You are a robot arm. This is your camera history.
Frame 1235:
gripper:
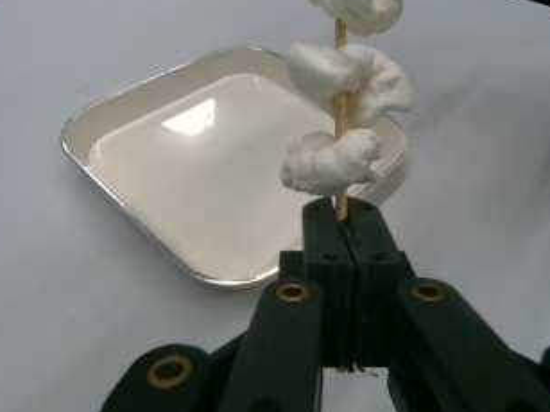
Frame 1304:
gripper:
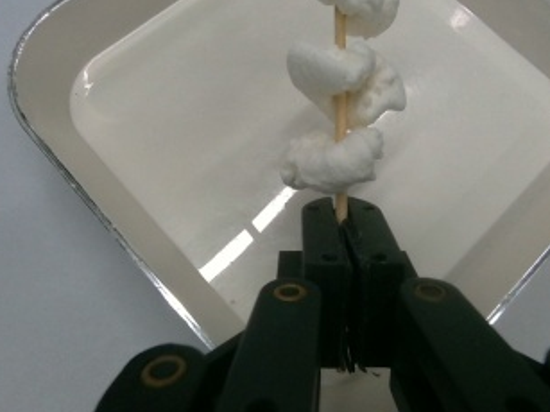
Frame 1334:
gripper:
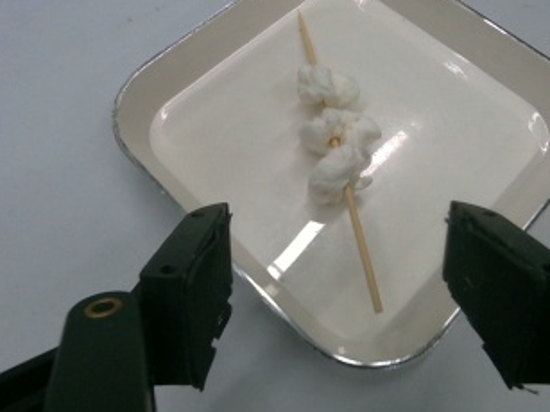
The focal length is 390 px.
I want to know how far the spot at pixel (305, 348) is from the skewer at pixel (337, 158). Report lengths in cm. 6.9 cm
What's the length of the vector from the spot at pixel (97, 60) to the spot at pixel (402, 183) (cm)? 15.1 cm
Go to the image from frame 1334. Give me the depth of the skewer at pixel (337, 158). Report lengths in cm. 14.3 cm
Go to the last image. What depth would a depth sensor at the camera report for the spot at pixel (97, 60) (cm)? 18.7 cm
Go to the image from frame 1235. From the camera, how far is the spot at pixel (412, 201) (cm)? 21.3 cm
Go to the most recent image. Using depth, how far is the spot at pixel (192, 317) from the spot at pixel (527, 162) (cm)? 15.2 cm
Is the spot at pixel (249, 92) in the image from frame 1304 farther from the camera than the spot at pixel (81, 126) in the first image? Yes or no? No
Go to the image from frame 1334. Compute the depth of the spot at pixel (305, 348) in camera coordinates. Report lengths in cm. 13.4 cm
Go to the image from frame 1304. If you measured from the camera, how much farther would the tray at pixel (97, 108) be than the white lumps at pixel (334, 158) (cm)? 4.2 cm
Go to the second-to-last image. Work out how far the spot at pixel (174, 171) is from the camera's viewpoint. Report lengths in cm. 12.3 cm
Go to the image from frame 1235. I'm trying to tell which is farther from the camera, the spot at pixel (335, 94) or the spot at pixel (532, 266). The spot at pixel (532, 266)
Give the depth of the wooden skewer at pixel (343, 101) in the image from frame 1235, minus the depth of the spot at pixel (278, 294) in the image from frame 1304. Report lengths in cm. 2.3 cm
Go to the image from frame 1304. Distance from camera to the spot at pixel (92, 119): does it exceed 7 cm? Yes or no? Yes
